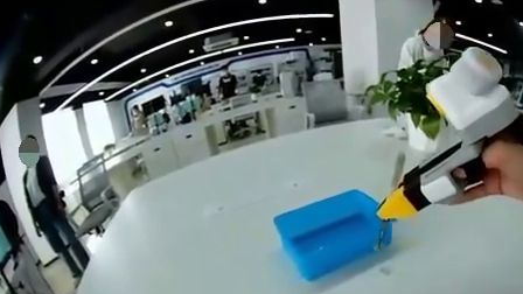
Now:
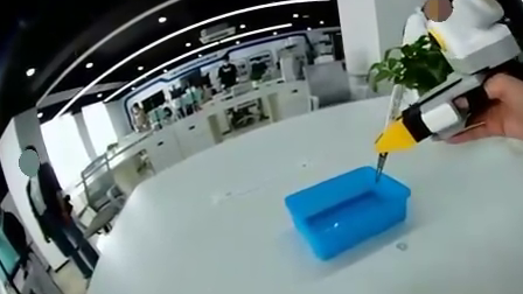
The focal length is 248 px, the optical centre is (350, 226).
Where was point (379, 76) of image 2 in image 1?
[375, 99]
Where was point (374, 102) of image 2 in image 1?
[368, 123]
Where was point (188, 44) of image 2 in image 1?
[191, 51]
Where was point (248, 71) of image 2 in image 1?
[248, 83]
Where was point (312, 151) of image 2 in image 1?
[304, 170]
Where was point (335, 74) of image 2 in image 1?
[333, 92]
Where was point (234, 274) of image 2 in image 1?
[221, 288]
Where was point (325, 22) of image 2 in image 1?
[326, 39]
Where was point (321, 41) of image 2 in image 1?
[322, 58]
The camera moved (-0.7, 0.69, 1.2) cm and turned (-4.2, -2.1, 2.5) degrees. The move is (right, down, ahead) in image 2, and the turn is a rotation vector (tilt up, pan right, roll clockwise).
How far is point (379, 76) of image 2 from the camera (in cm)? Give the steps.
Same point in image 1: (375, 99)
Lens distortion: too large to triangulate
Depth by eye ~ 64.3 cm
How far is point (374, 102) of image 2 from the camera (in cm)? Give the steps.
Same point in image 1: (368, 123)
Lens distortion: too large to triangulate
Depth by eye ~ 108.8 cm
